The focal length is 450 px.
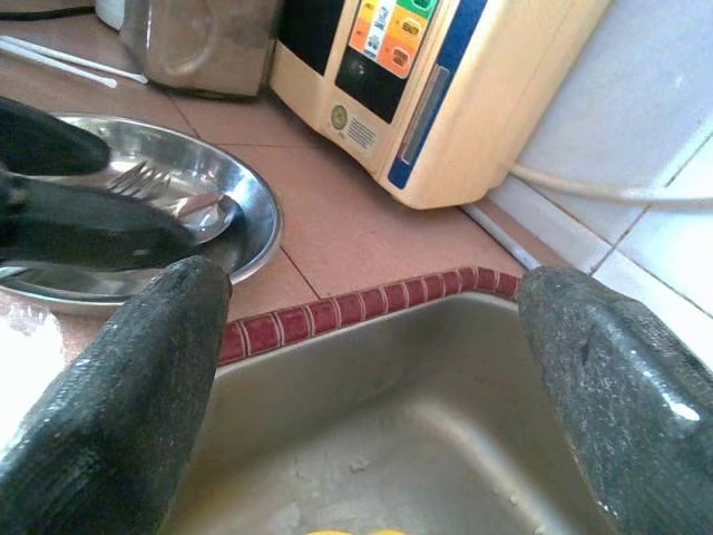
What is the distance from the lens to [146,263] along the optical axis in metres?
0.157

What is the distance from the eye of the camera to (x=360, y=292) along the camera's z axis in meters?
0.280

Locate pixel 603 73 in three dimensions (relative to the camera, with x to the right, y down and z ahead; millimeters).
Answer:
(208, -158, 372)

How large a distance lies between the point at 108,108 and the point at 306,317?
0.242 meters

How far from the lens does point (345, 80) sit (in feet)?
1.169

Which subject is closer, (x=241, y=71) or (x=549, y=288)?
(x=549, y=288)

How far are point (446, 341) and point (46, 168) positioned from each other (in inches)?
11.45

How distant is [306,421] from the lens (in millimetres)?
320

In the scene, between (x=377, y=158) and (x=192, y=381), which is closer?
(x=192, y=381)

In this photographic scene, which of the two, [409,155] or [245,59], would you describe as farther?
[245,59]

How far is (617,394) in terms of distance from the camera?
0.067 metres

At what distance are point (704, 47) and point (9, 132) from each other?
0.431 metres

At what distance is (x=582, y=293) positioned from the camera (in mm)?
79

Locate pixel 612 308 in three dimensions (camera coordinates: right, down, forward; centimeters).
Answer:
(4.2, 0.8, 7.3)

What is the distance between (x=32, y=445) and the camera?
5.2 centimetres

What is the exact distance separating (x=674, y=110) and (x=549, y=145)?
0.098 meters

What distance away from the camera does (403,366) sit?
360 millimetres
